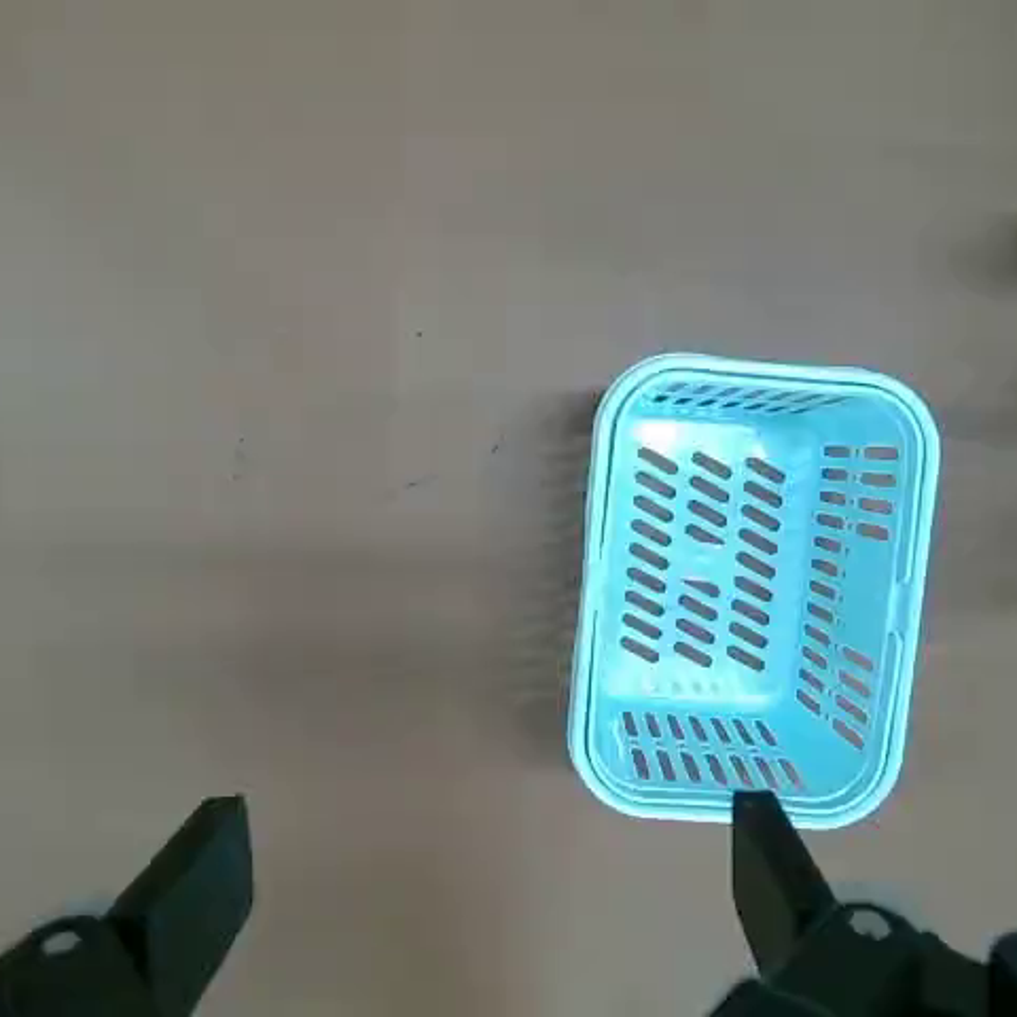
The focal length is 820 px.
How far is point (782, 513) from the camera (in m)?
0.61
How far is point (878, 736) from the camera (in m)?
0.49
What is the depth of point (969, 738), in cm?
63.7
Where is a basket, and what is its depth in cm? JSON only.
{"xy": [763, 492], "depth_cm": 60.6}
